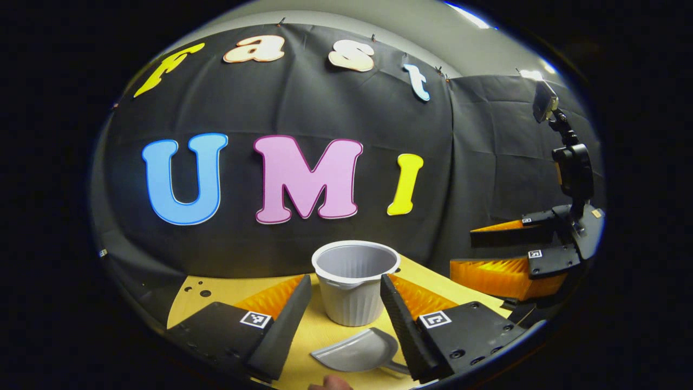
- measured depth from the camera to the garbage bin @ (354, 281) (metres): 0.300
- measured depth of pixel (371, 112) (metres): 0.564
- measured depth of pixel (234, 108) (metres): 0.363
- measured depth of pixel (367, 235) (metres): 0.695
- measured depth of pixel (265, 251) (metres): 0.519
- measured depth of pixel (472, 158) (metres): 0.850
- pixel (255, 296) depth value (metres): 0.091
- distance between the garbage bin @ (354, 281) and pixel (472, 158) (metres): 1.064
